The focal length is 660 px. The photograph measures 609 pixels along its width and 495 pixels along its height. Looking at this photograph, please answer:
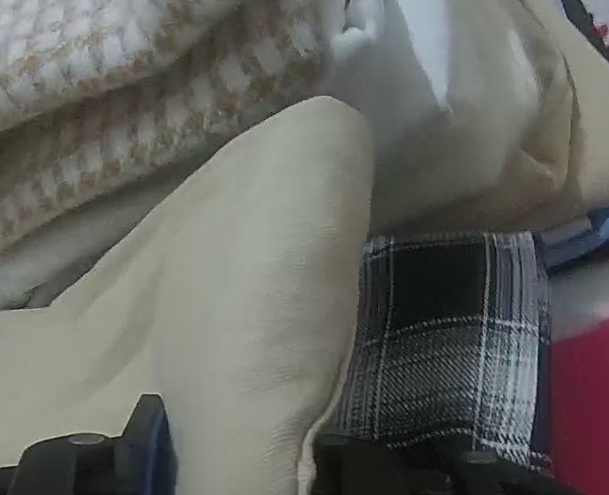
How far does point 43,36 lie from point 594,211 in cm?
18.4

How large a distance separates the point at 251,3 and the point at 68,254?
11.5 cm

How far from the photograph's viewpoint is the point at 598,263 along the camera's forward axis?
0.730 feet

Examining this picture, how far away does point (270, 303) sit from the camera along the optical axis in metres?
0.109

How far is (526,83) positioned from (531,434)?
107mm

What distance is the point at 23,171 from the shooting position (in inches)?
8.12

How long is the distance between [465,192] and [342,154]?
7.6cm

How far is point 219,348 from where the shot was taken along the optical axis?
0.354ft

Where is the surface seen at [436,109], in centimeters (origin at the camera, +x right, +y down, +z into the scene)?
(3.6, -3.7, 17.3)

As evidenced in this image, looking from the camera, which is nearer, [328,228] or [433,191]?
[328,228]

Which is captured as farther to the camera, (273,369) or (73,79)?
(73,79)

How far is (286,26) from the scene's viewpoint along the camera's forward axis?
6.23 inches

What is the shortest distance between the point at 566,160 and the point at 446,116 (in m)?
0.053

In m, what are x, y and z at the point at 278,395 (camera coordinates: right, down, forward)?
(-0.004, 0.023, 0.102)

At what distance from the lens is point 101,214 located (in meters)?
0.210

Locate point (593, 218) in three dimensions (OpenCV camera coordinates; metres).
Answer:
(0.100, -0.010, 0.212)

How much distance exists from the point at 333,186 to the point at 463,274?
5.8cm

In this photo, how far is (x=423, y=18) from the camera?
0.170 m

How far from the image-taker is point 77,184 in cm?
19.6

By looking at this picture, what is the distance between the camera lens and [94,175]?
0.630 feet

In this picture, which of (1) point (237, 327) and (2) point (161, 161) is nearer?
(1) point (237, 327)
